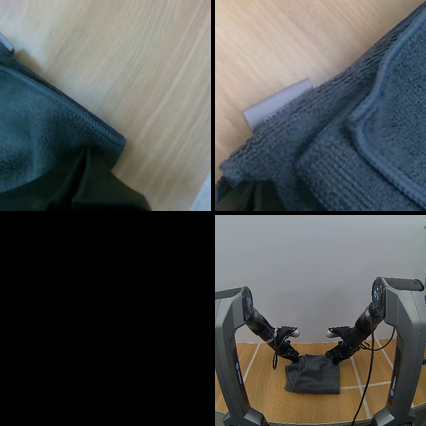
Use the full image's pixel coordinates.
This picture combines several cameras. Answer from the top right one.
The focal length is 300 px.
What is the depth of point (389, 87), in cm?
13.4
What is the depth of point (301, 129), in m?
0.12
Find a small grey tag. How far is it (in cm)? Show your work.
Position in the image: (278, 102)
Edges: (246, 121), (306, 79)
Apparent span = √((306 − 246)² + (121 − 79)²) = 73 px
True span ≈ 3.5 cm
Depth = focal length × true span ÷ apparent span = 300 × 3.5 ÷ 73 = 14.4 cm
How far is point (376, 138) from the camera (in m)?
0.12
